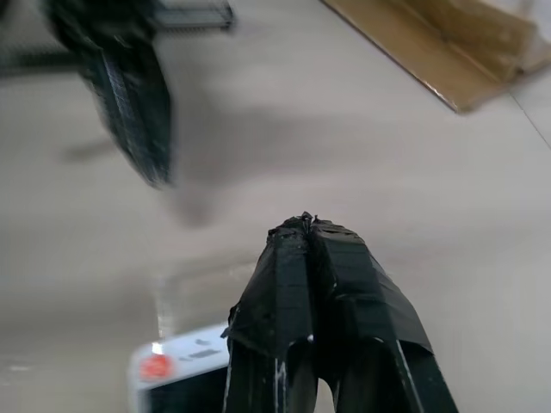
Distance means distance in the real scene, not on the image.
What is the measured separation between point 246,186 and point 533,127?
210 millimetres

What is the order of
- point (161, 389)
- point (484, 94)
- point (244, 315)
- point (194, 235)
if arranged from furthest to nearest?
point (484, 94) → point (194, 235) → point (161, 389) → point (244, 315)

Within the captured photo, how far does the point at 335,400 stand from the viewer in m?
0.066

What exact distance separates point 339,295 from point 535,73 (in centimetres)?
29.6

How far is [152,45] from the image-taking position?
0.165 meters

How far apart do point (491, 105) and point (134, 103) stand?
0.247m

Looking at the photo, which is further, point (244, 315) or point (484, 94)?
point (484, 94)

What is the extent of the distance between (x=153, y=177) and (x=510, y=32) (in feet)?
0.821

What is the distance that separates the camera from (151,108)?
0.157 meters

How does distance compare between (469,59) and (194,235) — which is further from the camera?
(469,59)

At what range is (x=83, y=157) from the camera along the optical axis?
0.196 m

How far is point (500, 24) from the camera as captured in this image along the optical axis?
0.230 meters

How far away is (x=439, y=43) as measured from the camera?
263 millimetres

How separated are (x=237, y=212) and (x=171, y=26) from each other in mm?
98

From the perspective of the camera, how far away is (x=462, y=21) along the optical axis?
247 millimetres

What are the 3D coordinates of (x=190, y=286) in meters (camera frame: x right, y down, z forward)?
(-0.039, 0.040, 0.166)

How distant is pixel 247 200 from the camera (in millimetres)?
192

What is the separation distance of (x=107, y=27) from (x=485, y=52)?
24.8cm

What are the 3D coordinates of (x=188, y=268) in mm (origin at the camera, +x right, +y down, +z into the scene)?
(-42, 31, 171)

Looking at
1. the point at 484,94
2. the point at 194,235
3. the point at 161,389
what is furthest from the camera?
the point at 484,94

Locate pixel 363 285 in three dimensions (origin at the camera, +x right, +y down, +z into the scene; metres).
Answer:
(0.017, 0.015, 0.063)

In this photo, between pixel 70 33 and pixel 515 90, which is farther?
pixel 515 90

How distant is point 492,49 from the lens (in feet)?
0.781
